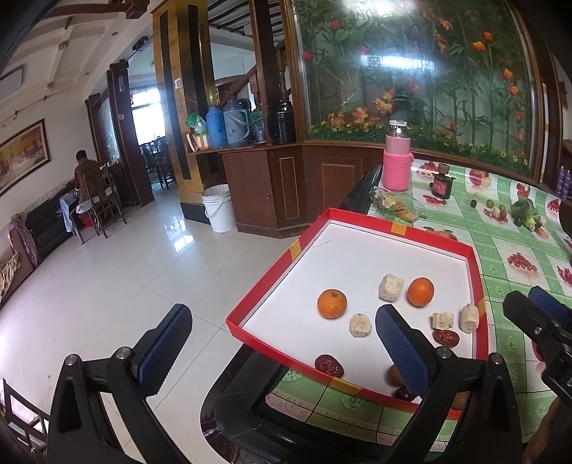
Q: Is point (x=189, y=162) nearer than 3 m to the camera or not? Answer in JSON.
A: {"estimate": true}
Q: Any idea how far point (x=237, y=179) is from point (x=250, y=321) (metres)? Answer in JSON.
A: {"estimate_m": 1.53}
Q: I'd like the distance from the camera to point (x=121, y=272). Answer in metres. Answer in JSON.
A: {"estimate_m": 1.54}
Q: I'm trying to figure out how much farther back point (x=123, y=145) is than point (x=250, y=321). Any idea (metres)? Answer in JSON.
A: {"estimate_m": 2.19}
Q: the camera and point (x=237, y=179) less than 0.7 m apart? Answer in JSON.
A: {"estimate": false}
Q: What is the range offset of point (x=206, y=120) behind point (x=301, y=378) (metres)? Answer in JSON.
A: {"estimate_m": 1.42}
